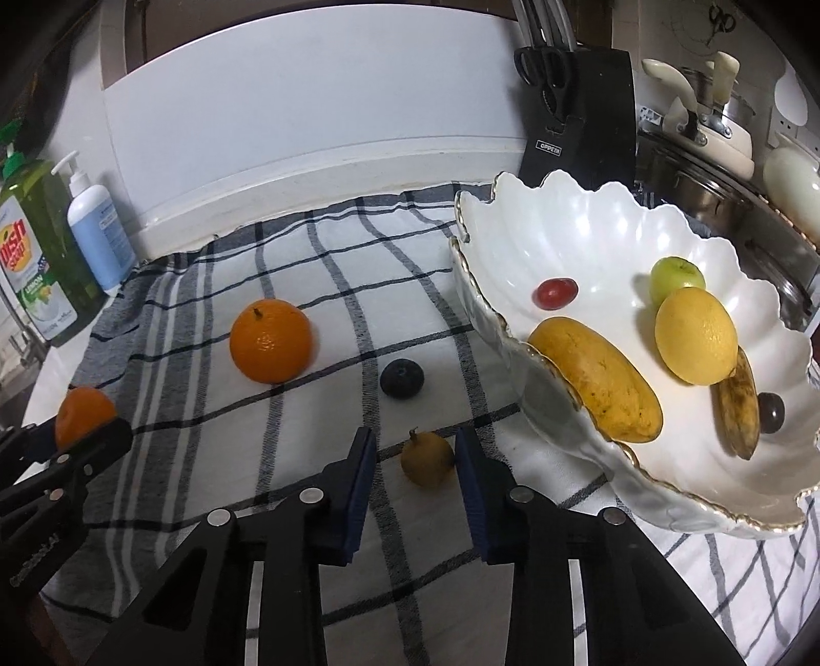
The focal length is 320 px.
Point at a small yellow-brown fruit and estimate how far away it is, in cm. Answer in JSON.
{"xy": [426, 457], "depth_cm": 11.9}
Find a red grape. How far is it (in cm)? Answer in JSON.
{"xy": [555, 293], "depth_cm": 17.6}
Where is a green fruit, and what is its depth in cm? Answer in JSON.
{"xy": [676, 276], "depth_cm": 16.0}
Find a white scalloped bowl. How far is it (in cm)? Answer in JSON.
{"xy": [589, 246], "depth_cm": 21.9}
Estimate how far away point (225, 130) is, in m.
0.236
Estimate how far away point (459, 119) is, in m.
0.319
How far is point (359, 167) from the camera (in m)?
0.318
